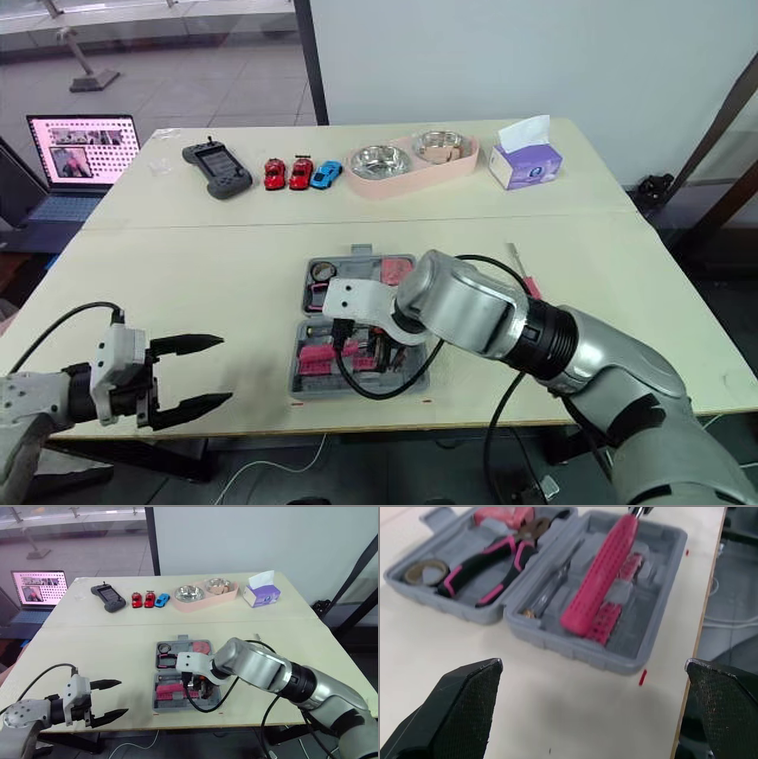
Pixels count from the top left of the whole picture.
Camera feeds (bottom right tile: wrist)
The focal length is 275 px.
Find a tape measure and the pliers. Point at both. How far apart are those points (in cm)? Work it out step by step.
Tape measure: pixel (503, 509), depth ≈ 32.5 cm
Pliers: pixel (486, 560), depth ≈ 27.0 cm
Gap across the image ≈ 7.9 cm
Depth gap = 32.5 - 27.0 = 5.5 cm
Distance = √(gap across the image² + depth gap²) = √(7.9² + 5.5²) = 9.6 cm
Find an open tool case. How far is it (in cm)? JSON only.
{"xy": [556, 642], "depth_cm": 20.4}
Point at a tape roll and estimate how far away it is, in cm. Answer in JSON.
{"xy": [424, 572], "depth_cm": 26.5}
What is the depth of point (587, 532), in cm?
31.1
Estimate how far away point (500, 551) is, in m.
0.28
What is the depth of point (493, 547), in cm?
27.5
